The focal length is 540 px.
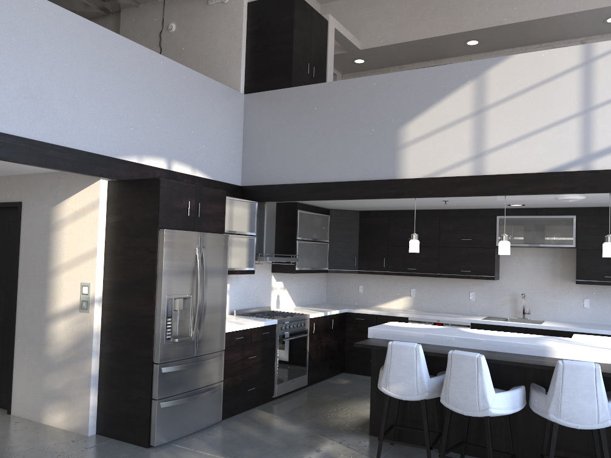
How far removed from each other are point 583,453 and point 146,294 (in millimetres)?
3579

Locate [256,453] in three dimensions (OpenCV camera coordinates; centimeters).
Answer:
(-39, 179, 425)

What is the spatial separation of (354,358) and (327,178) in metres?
2.79

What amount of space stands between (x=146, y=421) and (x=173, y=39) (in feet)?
16.0

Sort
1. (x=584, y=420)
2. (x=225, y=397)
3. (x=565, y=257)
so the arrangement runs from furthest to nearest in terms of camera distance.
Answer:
(x=565, y=257) > (x=225, y=397) > (x=584, y=420)

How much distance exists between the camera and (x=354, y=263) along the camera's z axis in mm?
7725

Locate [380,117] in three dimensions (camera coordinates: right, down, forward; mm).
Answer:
(772, -1152, 5560)

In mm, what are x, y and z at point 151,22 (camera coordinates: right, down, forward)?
(-2056, -2769, 7244)

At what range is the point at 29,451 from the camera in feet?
13.6

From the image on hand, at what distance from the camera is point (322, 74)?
6.83 meters

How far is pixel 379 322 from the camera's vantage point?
7169 millimetres

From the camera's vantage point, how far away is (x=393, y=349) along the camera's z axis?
13.7ft

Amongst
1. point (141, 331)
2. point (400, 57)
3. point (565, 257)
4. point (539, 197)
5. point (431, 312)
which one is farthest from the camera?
point (400, 57)

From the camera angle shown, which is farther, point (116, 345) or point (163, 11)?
point (163, 11)

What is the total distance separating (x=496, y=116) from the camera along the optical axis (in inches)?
197

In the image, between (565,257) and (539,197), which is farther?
(565,257)

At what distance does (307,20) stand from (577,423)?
5108 millimetres

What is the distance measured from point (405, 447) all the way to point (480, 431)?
0.64 metres

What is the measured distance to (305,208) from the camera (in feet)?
23.1

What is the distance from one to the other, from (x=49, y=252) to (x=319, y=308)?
3.59m

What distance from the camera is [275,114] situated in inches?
244

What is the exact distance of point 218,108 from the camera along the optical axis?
19.7 feet
